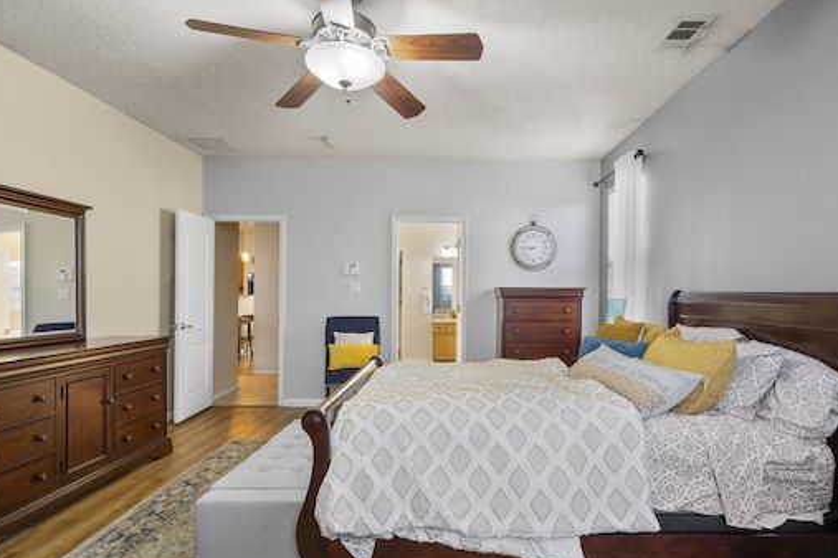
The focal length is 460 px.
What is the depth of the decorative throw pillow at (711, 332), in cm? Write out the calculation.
Endpoints: (679, 332), (744, 336)
Real span ≈ 35.8 cm
Span in the image = √((744 - 679)² + (336 - 332)²) = 65 px
Distance = focal length · real span / span in the image = 460 · 35.8 / 65 = 253.4 cm
